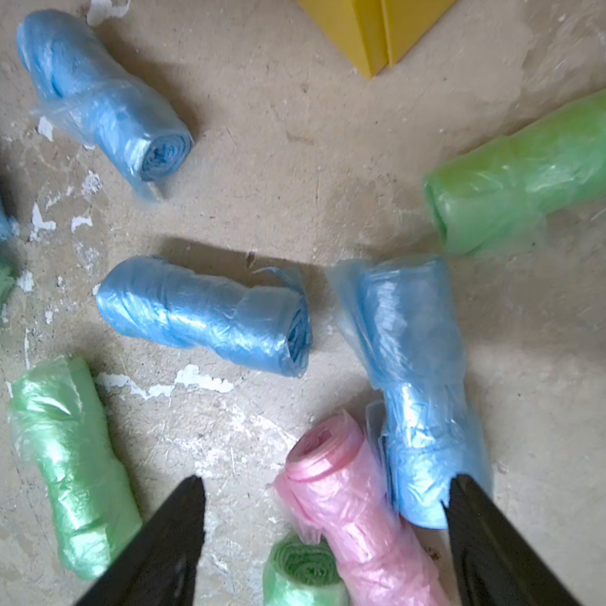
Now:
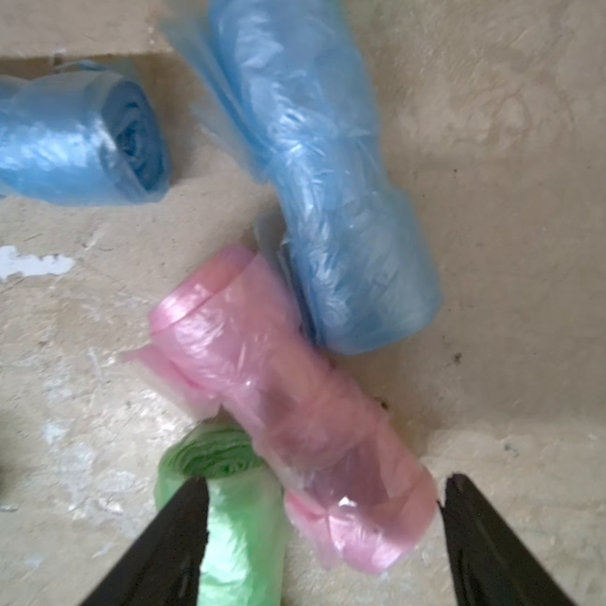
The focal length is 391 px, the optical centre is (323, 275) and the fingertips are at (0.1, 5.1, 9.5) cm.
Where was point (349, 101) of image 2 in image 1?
[446, 362]
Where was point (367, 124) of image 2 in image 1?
[457, 376]
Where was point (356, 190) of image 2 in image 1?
[440, 419]
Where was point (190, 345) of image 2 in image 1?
[314, 498]
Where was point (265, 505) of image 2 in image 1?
out of view
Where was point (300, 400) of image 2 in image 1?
[376, 553]
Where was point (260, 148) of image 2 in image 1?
[380, 374]
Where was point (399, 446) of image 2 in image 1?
[443, 601]
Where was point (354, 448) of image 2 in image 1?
[410, 599]
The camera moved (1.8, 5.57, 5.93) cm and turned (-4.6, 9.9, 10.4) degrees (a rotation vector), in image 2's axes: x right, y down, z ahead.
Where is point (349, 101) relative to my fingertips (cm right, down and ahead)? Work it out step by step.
Match in image 1: (446, 362)
Lens distortion: small, but non-square pixels can throw off triangulation
Depth by eye ~ 10.5 cm
Right of the camera ~ 0.7 cm
Down from the camera ~ -4.4 cm
Offset = (right, down, depth) - fingertips = (0.7, -4.4, 10.5) - (0.1, 5.1, 9.5) = (0.6, -9.5, 1.0) cm
Would the fingertips close on that exact spot? no
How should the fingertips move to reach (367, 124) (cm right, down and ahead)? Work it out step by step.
Match in image 1: (457, 376)
Lens distortion: small, but non-square pixels can throw off triangulation
Depth by eye ~ 10.7 cm
Right of the camera ~ 1.2 cm
Down from the camera ~ -3.8 cm
Offset = (right, down, depth) - fingertips = (1.2, -3.8, 10.7) - (0.1, 5.1, 9.5) = (1.1, -8.9, 1.2) cm
Would the fingertips close on that exact spot? no
